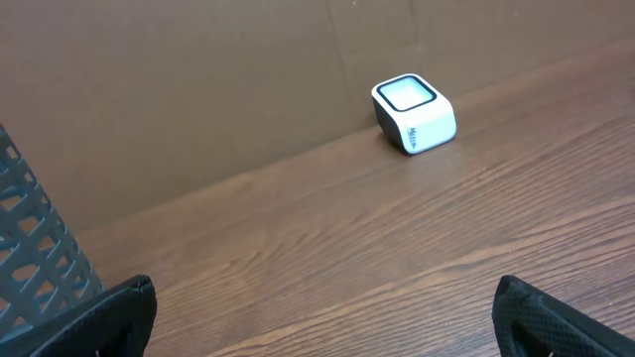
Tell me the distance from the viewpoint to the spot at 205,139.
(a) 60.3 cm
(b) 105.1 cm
a
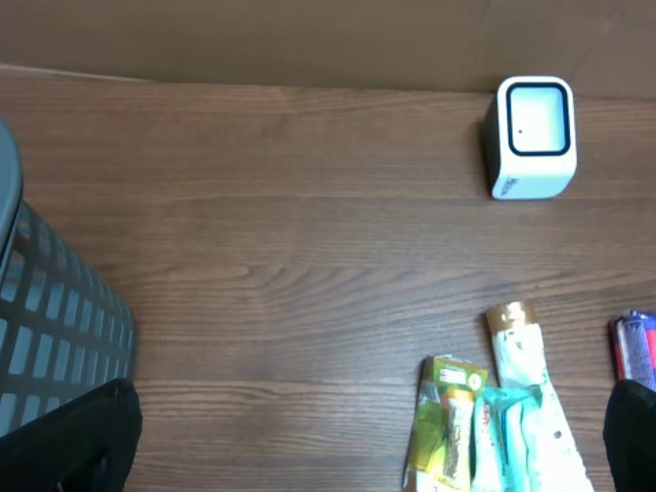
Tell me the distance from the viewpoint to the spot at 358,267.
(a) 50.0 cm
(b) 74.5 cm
a
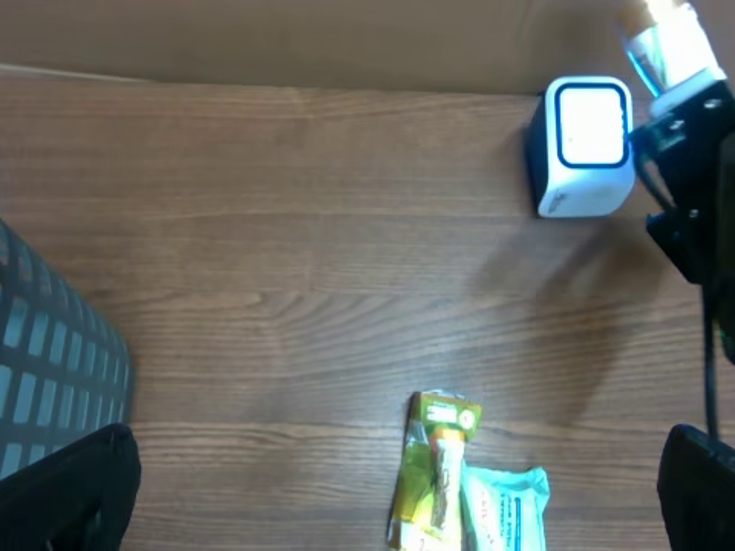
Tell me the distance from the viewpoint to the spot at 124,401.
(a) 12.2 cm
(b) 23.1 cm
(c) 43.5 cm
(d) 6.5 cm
c
